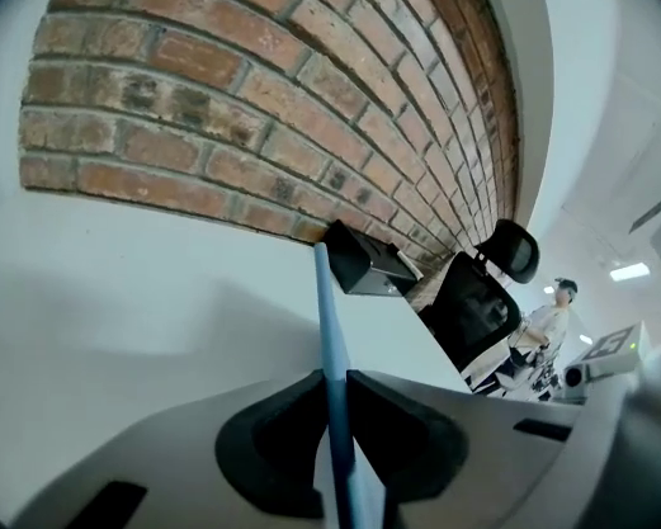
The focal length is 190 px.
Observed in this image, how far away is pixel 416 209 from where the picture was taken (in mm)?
518

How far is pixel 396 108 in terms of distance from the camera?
28.7 cm

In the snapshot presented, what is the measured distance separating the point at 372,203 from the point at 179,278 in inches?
15.36

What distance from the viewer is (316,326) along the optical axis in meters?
0.248

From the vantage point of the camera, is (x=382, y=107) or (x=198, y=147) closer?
(x=198, y=147)

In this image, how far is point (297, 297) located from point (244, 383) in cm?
14.4

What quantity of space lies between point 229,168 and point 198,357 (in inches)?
9.76

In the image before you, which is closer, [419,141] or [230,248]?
[230,248]

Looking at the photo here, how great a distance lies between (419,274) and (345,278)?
0.233 m

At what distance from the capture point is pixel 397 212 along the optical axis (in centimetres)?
48.8

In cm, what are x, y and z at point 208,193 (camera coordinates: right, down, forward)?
(-18.2, -10.9, 25.5)

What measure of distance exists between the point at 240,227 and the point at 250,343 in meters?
0.216

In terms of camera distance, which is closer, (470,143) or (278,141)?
(278,141)

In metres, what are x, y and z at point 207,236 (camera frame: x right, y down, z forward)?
(-0.178, -0.042, 0.252)

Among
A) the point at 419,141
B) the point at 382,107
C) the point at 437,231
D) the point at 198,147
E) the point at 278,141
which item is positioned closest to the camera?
the point at 198,147

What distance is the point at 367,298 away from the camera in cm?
38.9

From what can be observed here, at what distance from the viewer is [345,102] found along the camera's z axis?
25.0cm

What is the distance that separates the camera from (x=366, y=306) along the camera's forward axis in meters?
0.362

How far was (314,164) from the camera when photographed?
30.5 centimetres

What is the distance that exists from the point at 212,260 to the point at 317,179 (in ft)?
0.718

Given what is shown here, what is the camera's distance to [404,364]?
0.953 ft

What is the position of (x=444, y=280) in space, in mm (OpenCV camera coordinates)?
(615, 83, 941)

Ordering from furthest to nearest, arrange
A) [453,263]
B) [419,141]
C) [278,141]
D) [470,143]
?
1. [453,263]
2. [470,143]
3. [419,141]
4. [278,141]
